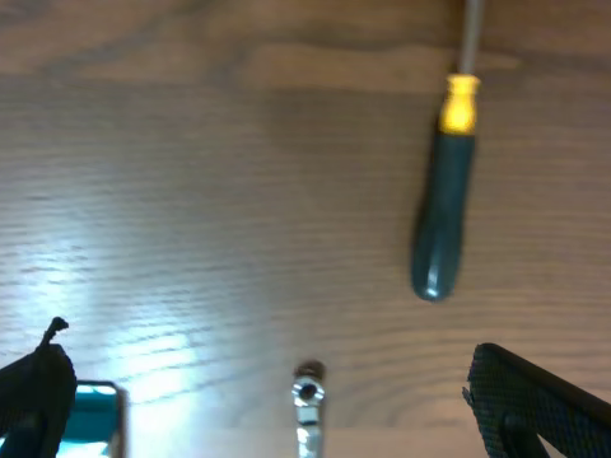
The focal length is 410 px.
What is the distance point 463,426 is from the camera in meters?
0.242

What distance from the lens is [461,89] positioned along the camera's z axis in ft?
0.573

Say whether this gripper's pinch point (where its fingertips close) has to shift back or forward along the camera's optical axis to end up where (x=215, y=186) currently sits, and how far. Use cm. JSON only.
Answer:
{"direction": "forward", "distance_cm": 8.8}

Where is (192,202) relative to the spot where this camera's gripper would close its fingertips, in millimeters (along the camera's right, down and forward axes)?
(-42, -46, 88)

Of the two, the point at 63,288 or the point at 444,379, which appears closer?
the point at 63,288

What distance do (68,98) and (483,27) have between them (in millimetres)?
176

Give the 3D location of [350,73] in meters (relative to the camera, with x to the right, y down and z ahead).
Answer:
(0.019, -0.066, 0.176)

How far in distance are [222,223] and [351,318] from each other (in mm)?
81

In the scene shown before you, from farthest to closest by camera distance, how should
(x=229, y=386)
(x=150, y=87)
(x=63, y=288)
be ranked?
(x=229, y=386) → (x=63, y=288) → (x=150, y=87)

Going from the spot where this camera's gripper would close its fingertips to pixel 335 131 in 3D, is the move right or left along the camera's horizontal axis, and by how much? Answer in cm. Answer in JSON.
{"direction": "right", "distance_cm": 2.2}

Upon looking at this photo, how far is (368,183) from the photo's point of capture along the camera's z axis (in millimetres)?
191

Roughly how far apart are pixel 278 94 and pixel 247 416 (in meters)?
0.167

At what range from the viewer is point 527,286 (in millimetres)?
219

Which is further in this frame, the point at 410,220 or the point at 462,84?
the point at 410,220

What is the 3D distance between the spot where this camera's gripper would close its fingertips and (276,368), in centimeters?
12.6

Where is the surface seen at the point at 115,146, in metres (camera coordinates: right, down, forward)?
(-0.082, -0.035, 0.171)

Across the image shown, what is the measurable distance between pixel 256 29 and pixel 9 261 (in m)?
0.152

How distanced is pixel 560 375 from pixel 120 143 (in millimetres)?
258

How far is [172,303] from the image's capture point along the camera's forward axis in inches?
7.71

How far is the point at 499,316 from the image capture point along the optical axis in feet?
0.729

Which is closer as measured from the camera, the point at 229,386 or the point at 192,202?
the point at 192,202

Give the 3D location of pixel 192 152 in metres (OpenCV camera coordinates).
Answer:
(-0.049, -0.034, 0.176)

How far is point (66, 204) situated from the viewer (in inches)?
6.89

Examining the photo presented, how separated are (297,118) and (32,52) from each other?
0.111 metres

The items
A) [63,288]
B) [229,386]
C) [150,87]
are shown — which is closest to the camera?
[150,87]

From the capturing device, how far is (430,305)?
215 mm

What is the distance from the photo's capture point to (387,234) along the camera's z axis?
200 mm
